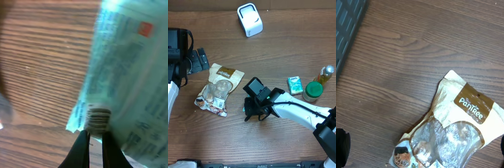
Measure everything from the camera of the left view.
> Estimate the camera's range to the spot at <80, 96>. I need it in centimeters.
11.4 centimeters.
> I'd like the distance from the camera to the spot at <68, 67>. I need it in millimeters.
Looks like 112 millimeters.
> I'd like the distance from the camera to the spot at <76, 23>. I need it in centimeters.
Estimated at 9.9 centimeters.
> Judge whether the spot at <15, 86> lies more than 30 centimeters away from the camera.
No
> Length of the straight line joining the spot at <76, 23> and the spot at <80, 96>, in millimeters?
51 millimeters or so.
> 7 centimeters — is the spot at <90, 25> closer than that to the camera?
No
